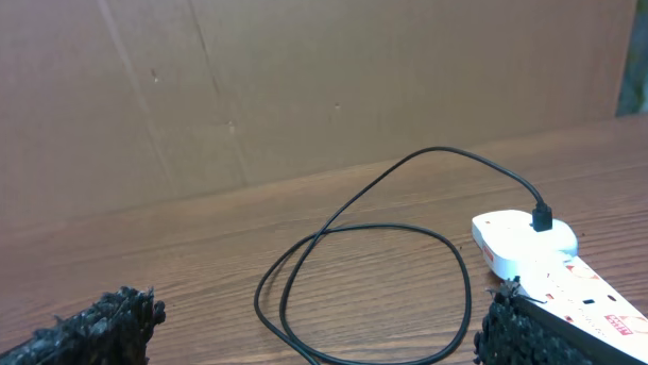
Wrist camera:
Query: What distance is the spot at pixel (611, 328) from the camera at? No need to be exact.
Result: around 24 cm
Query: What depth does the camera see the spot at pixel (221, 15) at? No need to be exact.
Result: around 54 cm
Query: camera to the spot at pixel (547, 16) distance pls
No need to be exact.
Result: around 54 cm
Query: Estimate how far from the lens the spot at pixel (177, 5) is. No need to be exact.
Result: around 53 cm
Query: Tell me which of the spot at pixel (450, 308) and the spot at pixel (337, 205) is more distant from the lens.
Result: the spot at pixel (337, 205)
